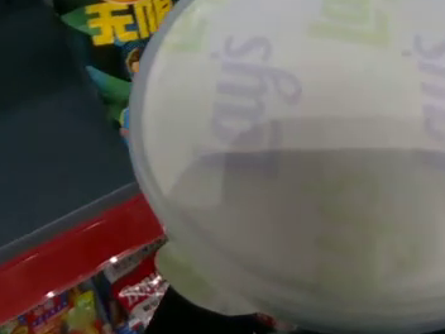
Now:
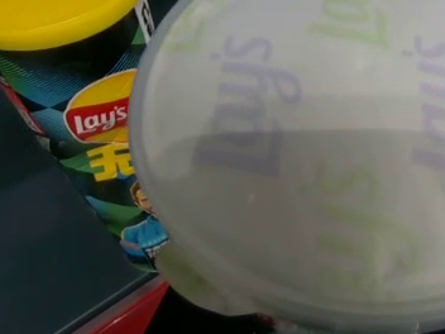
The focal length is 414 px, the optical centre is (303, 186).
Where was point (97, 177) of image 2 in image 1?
[96, 41]
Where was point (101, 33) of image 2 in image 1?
out of view
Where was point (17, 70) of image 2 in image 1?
out of view
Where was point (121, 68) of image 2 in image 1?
out of view
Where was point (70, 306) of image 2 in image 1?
[73, 197]
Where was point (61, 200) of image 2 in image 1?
[75, 112]
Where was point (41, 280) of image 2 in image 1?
[49, 174]
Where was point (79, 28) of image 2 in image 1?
out of view
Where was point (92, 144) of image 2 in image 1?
out of view
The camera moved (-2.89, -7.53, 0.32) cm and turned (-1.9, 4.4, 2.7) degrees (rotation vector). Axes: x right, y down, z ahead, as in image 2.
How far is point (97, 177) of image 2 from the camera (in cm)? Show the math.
Same point in image 1: (96, 41)
Lens distortion: small
With the camera's turn undone = (96, 41) rotated by (1.9, -4.4, -2.7) degrees = (44, 30)
Shift in y = 30 − 177 = -147 px
Pixels from centre = 30 − 186 = -156 px
Depth = (focal length × move down − pixels from centre × move ahead) ÷ shift = (414 × (-7.53) − (-156) × 0.32) ÷ (-147) = (-3117.42 − (-49.92)) ÷ (-147) = -3067.5 ÷ (-147) = 20.9 cm
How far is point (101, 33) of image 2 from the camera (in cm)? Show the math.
Same point in image 1: out of view, so can't triangulate
Depth ≈ 14.4 cm
